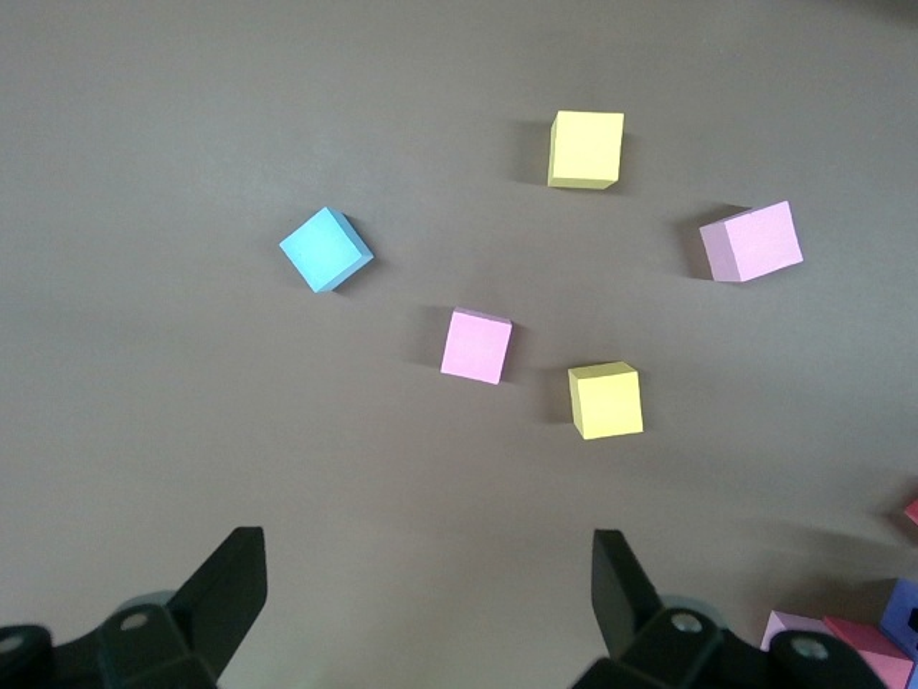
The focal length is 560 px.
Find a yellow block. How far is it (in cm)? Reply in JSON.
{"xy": [604, 388], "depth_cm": 55.3}
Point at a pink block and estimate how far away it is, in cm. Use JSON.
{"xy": [479, 336], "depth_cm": 55.1}
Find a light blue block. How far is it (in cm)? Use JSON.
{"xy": [326, 250], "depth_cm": 54.3}
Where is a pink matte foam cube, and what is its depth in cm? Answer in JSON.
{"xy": [750, 244], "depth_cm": 52.2}
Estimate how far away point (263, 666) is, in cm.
68.6
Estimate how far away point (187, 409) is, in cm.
63.8
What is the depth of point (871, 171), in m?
0.568
